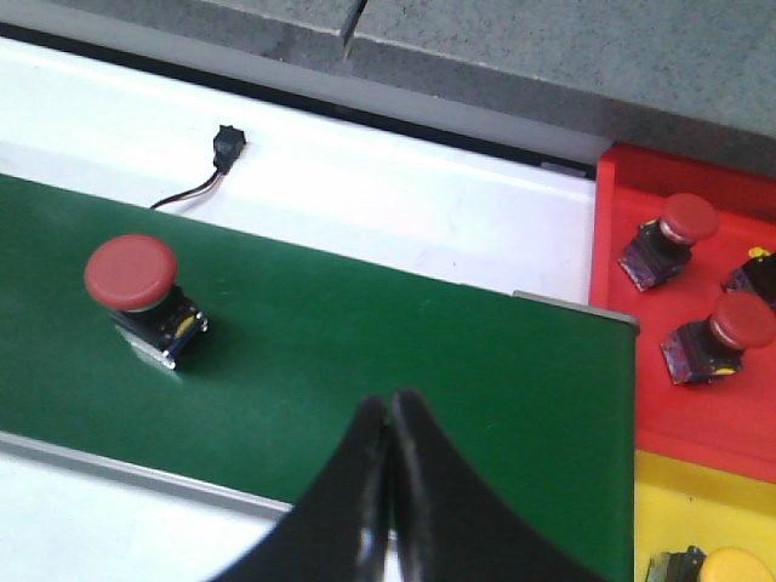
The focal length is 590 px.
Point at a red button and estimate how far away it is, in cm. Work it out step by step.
Pixel: (130, 272)
Opposite edges: (130, 234), (130, 309)
Size in pixels = 309 - 234 = 75 px
Physical size ~ 3.6 cm
Distance from the camera = focal length * physical size / size in pixels = 590 * 3.6 / 75 = 28.3 cm
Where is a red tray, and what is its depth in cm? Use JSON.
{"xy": [712, 424], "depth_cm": 40.1}
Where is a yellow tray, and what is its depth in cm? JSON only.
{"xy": [691, 503], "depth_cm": 37.4}
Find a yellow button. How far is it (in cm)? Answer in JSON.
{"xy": [729, 564], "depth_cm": 28.7}
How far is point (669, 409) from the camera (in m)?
0.404
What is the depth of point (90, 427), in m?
0.303
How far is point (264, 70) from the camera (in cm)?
49.6
